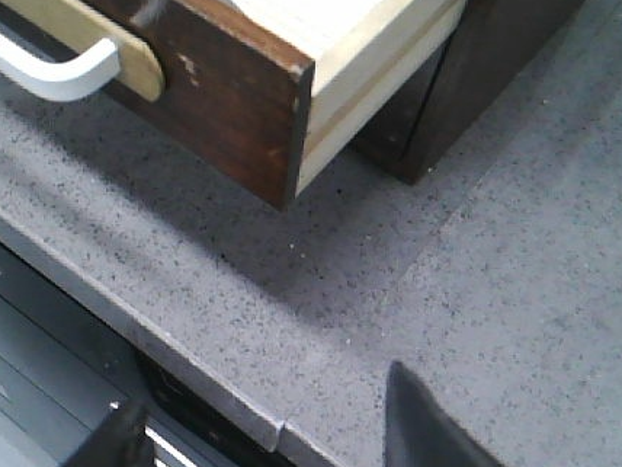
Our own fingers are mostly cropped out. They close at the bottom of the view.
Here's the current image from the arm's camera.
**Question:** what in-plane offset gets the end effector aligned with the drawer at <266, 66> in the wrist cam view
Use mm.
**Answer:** 2 millimeters left and 45 millimeters up, roughly.

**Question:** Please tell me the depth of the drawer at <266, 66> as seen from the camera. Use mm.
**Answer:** Depth: 235 millimeters.

